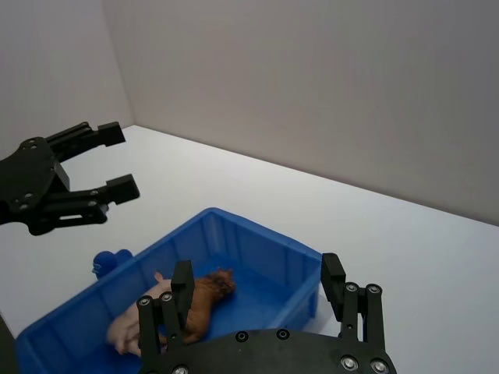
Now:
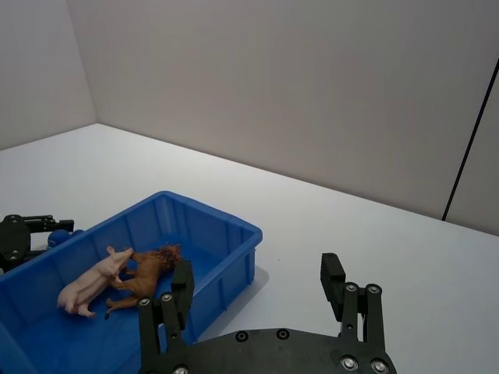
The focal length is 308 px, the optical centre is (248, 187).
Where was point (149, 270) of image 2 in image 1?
[201, 301]
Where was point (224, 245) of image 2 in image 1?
[282, 272]
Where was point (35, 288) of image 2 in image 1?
[83, 323]
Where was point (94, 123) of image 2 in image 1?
[131, 125]
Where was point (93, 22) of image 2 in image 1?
[130, 23]
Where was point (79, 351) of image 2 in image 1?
out of view
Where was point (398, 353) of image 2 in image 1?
out of view
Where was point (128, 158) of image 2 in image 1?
[169, 164]
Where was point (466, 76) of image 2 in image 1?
out of view
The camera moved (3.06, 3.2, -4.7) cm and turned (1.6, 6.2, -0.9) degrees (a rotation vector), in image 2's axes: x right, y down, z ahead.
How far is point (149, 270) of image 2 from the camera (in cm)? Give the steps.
Match in image 1: (201, 301)
Lens distortion: small
Corrected for the turn = (201, 301) rotated by (-1.6, -6.2, 0.9) degrees = (164, 313)
Shift in y = 313 - 270 = 43 px
Pixels from centre = 313 - 187 = 126 px
Depth = (focal length * move down - pixels from centre * move ahead) / shift = (308 * 3.2 - 126 * (-4.7)) / 43 = (985.6 - (-592.2)) / 43 = 1577.8 / 43 = 36.7 cm
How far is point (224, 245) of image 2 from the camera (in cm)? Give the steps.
Match in image 1: (282, 272)
Lens distortion: small
Corrected for the turn = (282, 272) rotated by (-1.6, -6.2, 0.9) degrees = (247, 281)
Shift in y = 281 - 245 = 36 px
Pixels from centre = 281 - 187 = 94 px
Depth = (focal length * move down - pixels from centre * move ahead) / shift = (308 * 3.2 - 94 * (-4.7)) / 36 = (985.6 - (-441.8)) / 36 = 1427.4 / 36 = 39.7 cm
